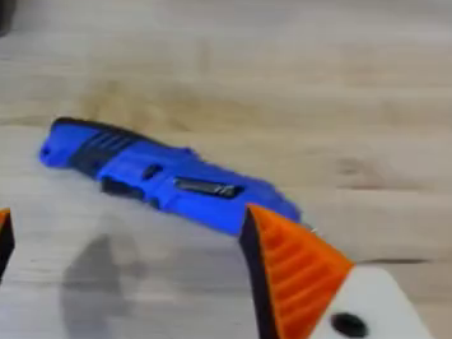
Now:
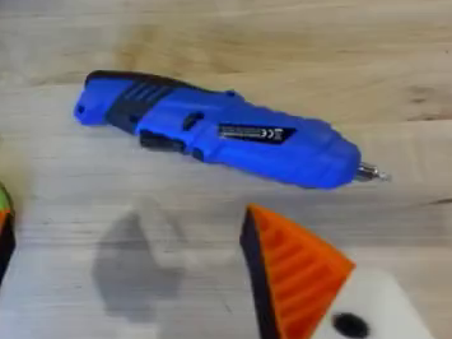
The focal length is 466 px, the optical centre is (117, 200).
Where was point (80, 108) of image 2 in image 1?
[46, 151]
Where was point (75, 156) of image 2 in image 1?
[35, 196]
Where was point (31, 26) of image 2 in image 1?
[1, 68]
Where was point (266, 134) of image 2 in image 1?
[219, 189]
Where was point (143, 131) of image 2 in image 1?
[105, 178]
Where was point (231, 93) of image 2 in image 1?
[187, 150]
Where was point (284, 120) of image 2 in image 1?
[234, 178]
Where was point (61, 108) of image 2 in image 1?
[24, 149]
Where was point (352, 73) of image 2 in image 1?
[292, 141]
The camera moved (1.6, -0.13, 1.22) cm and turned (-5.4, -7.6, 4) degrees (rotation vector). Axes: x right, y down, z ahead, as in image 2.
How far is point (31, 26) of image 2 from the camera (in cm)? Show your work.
In image 1: (1, 68)
Lens distortion: small
Without the rotation = (1, 68) rotated by (5.4, 7.6, -4) degrees = (52, 30)
Parallax in x = 52 − 31 = 21 px
Pixels from centre = 52 − 117 = -65 px
Depth = (focal length × move right − pixels from centre × move ahead) / parallax = (466 × 1.6 − (-65) × 1.22) / 21 = (745.6 − (-79.3)) / 21 = 824.9 / 21 = 39.3 cm
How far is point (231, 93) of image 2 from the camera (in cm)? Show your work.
In image 1: (187, 150)
Lens distortion: small
Without the rotation = (187, 150) rotated by (5.4, 7.6, -4) degrees = (248, 96)
Parallax in x = 248 − 231 = 17 px
Pixels from centre = 248 − 117 = 131 px
Depth = (focal length × move right − pixels from centre × move ahead) / parallax = (466 × 1.6 − 131 × 1.22) / 17 = (745.6 − 159.82) / 17 = 585.78 / 17 = 34.5 cm
